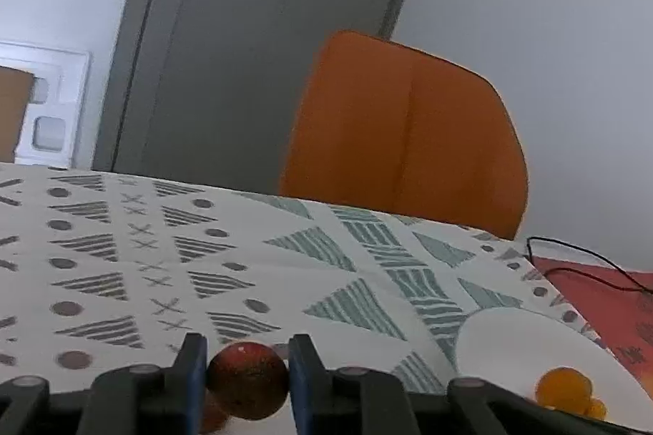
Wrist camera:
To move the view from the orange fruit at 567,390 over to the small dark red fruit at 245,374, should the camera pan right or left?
left
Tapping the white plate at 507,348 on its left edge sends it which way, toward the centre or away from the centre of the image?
away from the centre
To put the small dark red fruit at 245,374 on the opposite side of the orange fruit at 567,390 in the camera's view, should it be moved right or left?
right
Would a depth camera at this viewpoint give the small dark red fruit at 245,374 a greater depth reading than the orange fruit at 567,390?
no
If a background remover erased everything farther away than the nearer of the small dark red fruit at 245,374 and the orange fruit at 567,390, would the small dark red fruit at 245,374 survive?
yes
